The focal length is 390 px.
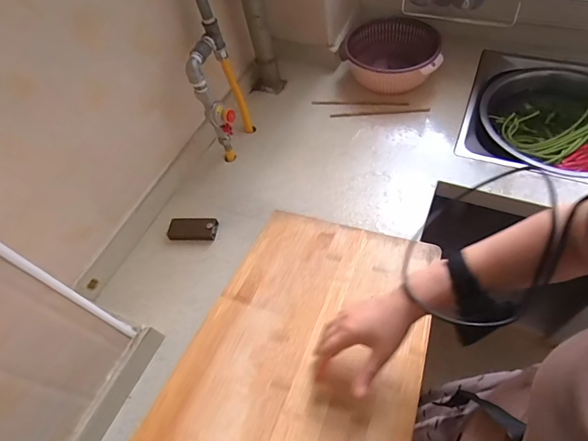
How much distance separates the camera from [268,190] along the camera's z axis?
2.759 ft

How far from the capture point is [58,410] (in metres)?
0.552

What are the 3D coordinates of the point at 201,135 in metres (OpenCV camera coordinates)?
(-0.200, -0.190, 0.883)

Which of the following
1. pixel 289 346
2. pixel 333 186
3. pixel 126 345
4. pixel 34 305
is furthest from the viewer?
pixel 333 186

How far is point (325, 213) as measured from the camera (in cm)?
77.7

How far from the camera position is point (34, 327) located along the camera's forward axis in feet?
1.605

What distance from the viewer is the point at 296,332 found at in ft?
1.922

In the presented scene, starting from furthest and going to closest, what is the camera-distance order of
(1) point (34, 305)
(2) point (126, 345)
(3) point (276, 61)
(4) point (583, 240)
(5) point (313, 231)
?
(3) point (276, 61), (5) point (313, 231), (2) point (126, 345), (1) point (34, 305), (4) point (583, 240)

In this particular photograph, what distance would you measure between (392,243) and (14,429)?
57.9 centimetres

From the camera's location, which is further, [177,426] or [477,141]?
[477,141]

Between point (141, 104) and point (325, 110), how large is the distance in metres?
0.415

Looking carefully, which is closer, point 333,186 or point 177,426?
point 177,426

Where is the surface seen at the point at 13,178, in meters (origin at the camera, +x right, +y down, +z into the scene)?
(-0.414, -0.064, 0.621)

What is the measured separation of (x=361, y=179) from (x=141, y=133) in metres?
0.445

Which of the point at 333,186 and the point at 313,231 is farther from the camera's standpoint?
the point at 333,186

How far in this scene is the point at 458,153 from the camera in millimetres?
814

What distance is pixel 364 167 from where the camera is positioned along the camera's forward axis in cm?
83.1

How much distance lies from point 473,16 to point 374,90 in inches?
12.70

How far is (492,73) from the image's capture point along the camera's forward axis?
97.0 cm

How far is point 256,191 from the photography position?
0.845 metres

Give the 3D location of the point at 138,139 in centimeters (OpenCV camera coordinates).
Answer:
(-29.6, -15.7, 78.1)

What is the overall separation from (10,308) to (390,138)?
727 mm

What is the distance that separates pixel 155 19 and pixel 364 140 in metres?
0.475
